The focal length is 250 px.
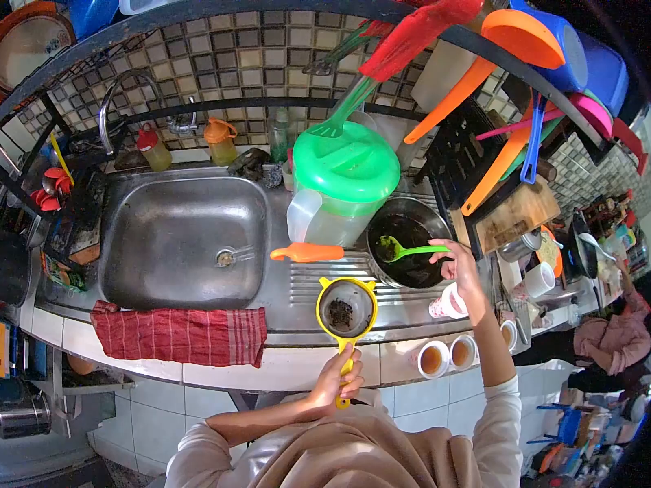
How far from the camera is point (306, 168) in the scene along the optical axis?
313mm

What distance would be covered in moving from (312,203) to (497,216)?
389 millimetres

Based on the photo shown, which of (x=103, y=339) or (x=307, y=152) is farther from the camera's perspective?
(x=103, y=339)

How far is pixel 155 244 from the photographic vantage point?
0.619m

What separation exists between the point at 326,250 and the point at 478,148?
1.091 feet

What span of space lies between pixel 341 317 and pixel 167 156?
61.7 cm

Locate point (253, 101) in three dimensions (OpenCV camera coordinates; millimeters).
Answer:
(-158, -334, 497)

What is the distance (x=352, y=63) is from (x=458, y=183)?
0.325 meters

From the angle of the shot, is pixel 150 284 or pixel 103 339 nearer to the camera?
pixel 103 339

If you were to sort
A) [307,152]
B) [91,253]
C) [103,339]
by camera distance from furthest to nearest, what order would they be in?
[91,253] → [103,339] → [307,152]

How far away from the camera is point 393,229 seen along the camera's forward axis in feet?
1.771

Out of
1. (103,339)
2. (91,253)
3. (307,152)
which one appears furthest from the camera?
(91,253)

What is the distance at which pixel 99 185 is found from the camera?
50.2 centimetres

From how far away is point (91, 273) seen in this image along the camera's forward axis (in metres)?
0.436

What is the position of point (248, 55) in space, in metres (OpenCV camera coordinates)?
(-0.142, -0.388, 0.386)

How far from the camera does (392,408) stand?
119.6 cm

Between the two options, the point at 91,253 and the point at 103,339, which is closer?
the point at 103,339

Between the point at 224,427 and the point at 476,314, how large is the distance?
0.451 meters

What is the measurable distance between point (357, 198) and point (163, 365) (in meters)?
0.487

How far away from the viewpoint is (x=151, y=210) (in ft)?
2.082

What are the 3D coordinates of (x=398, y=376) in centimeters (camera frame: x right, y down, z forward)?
(15.9, 27.3, 45.5)

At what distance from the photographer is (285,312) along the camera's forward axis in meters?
0.489

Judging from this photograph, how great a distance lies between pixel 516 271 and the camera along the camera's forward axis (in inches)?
24.05
